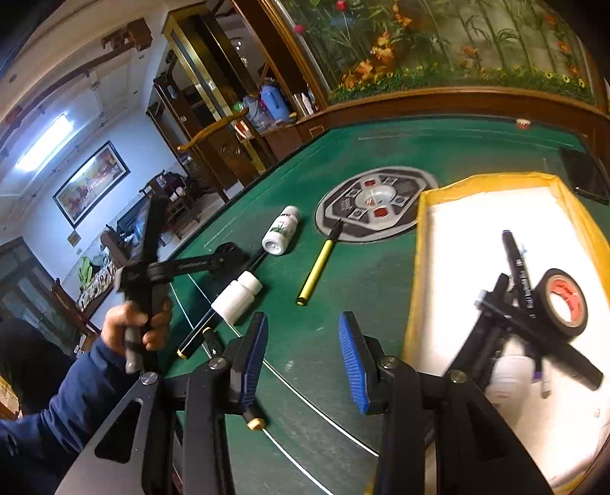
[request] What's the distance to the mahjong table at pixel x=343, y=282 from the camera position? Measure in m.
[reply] 0.238 metres.
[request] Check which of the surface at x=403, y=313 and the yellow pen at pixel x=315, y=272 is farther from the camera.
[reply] The yellow pen at pixel x=315, y=272.
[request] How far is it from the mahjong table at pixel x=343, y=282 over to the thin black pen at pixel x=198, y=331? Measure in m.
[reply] 0.188 metres.
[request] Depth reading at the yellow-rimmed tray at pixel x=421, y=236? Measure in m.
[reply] 0.187 metres.
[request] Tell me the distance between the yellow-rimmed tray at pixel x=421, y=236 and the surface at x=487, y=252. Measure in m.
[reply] 0.070 metres.
